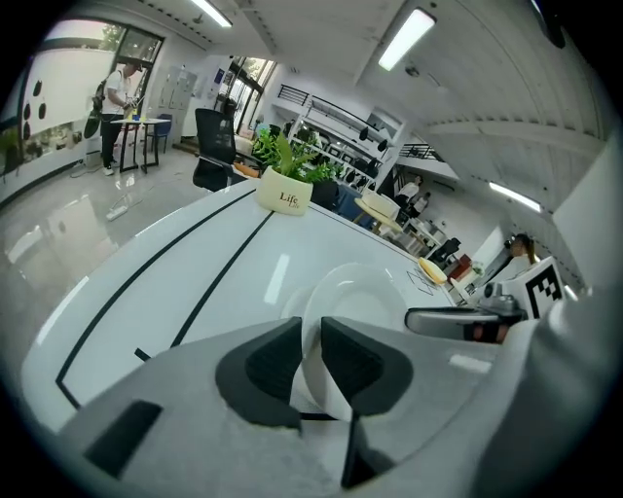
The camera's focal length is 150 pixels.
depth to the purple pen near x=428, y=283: Not visible
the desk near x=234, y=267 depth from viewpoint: 162 millimeters
